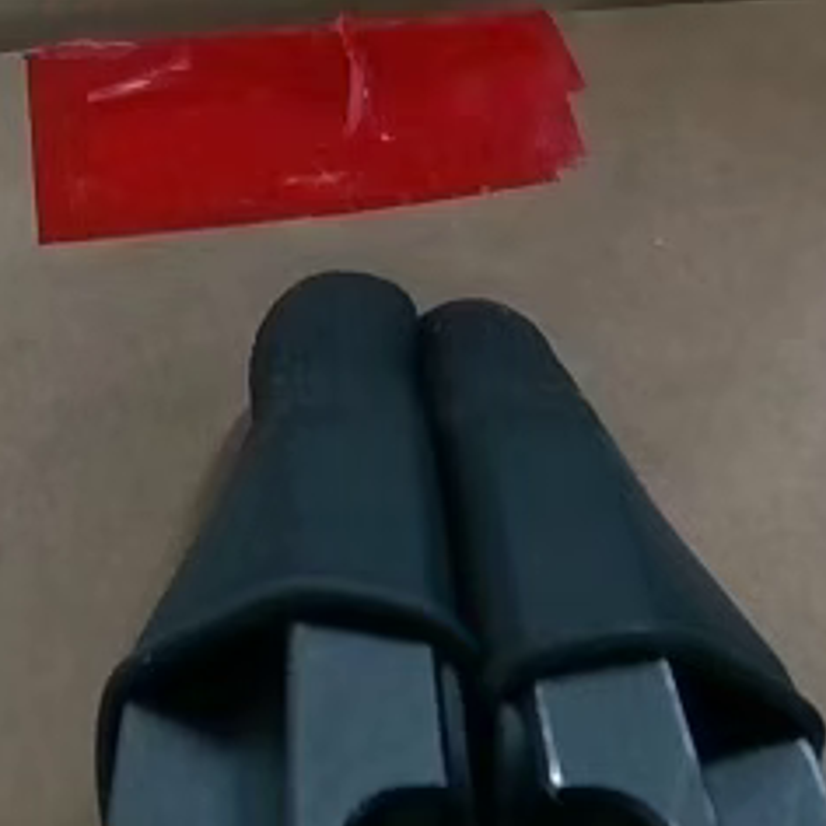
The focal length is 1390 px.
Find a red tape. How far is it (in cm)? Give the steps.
Position in the image: (292, 124)
Edges: (32, 145), (569, 102)
Size in the image = √((569 − 32)² + (145 − 102)²) = 539 px
Physical size ≈ 5.2 cm
Depth = focal length × physical size / size in the image = 1390 × 5.2 / 539 = 13.4 cm
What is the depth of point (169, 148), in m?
0.129
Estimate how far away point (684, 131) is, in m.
0.133
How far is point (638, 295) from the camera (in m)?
0.119
